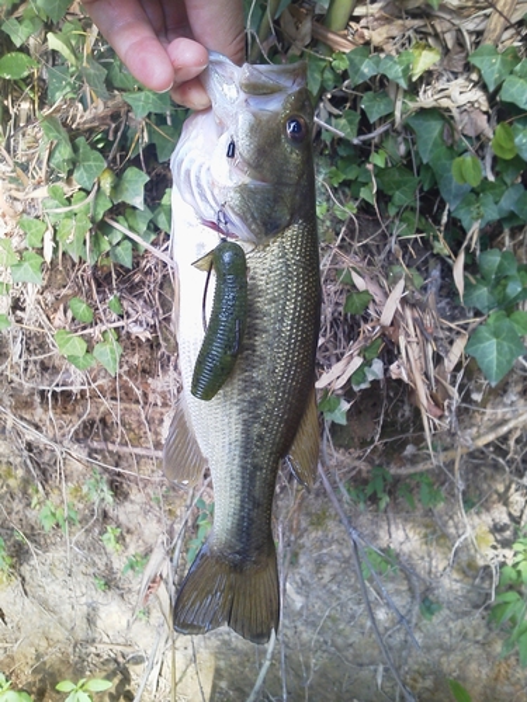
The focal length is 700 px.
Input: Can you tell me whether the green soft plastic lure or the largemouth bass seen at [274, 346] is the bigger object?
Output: the largemouth bass
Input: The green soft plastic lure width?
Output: 1.8cm
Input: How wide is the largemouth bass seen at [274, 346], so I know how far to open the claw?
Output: 8.3cm
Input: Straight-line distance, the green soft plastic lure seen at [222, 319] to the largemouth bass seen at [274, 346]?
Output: 5.4cm
